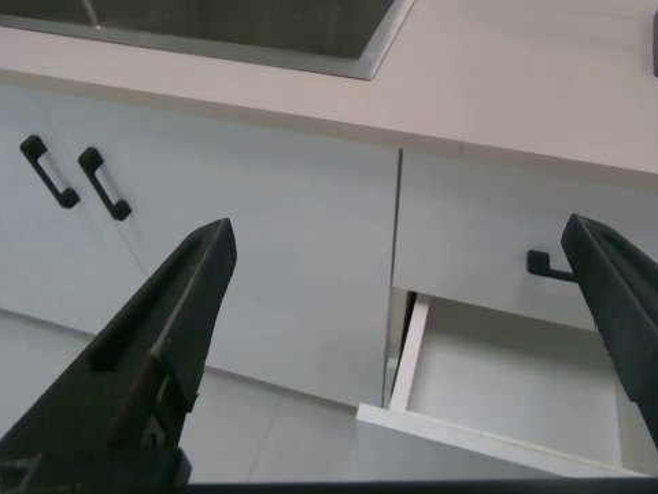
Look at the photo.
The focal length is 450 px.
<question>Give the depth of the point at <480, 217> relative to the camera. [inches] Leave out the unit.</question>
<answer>14.7</answer>
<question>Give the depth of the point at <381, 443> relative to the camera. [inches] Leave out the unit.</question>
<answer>17.8</answer>
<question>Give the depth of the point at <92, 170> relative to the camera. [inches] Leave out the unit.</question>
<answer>18.7</answer>
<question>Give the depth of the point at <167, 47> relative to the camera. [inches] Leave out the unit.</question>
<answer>16.3</answer>
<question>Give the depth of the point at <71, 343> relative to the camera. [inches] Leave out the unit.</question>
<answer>40.2</answer>
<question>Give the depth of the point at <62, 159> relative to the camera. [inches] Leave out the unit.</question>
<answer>19.6</answer>
